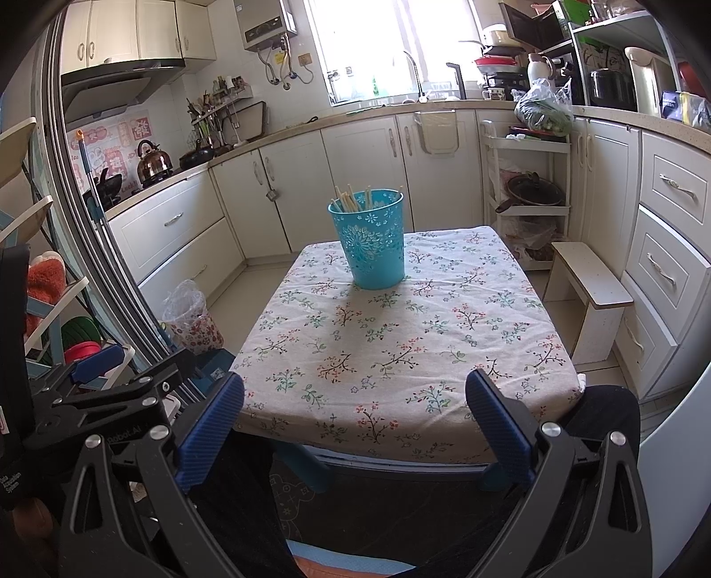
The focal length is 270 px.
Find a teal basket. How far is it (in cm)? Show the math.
Location: (371, 237)
Opposite edges: (343, 250), (403, 231)
Size in the image = sqrt((403 - 343)**2 + (250 - 231)**2) = 63 px
Real size ~ 10.9 cm
Depth = focal length * real size / size in the image = 270 * 10.9 / 63 = 46.7 cm
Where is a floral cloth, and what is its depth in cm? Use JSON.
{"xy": [346, 368], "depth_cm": 36.8}
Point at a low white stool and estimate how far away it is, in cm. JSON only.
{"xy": [578, 270], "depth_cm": 66.0}
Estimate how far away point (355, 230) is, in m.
0.438
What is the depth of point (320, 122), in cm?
112.3
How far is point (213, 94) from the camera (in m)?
1.399
